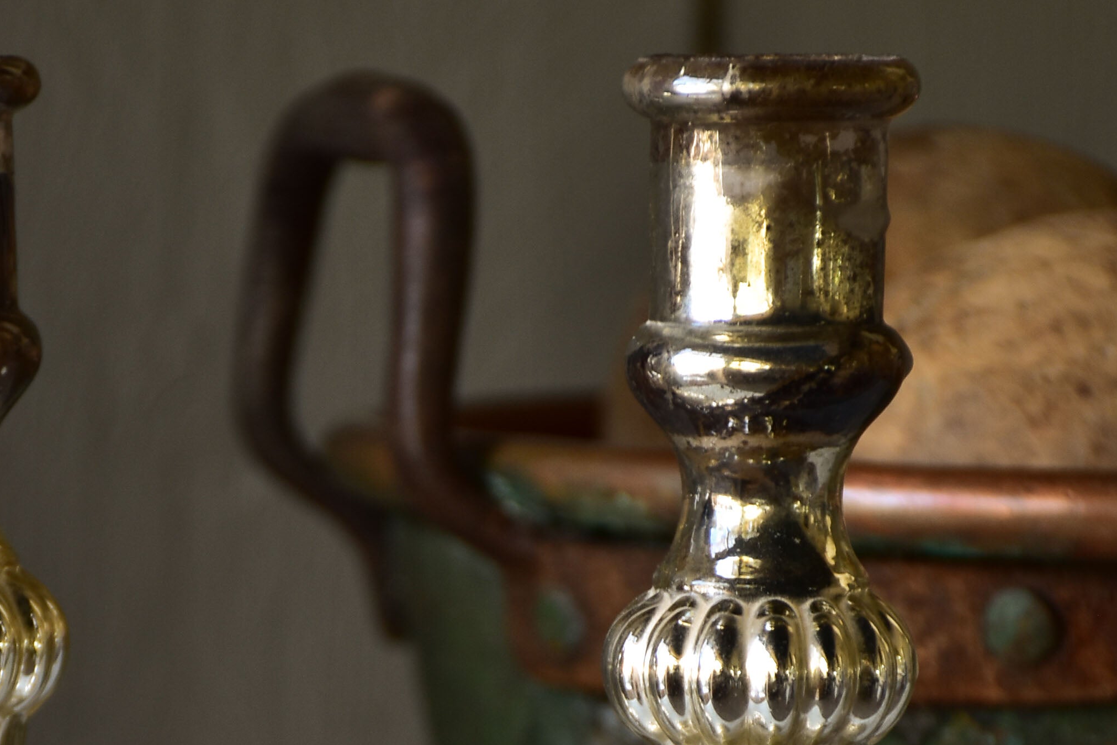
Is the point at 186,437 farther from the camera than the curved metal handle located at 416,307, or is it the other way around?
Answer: the point at 186,437
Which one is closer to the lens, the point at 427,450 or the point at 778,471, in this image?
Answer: the point at 778,471
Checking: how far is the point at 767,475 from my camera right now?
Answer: 671 mm
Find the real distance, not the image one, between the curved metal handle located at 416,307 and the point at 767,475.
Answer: 200 mm
